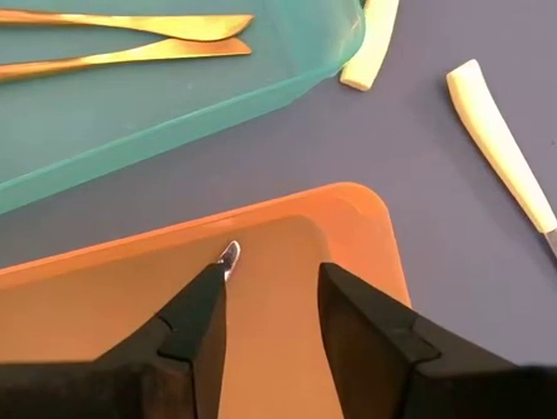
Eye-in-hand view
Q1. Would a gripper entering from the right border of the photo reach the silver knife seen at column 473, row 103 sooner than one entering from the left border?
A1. Yes

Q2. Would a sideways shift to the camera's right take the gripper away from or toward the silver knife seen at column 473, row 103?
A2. Toward

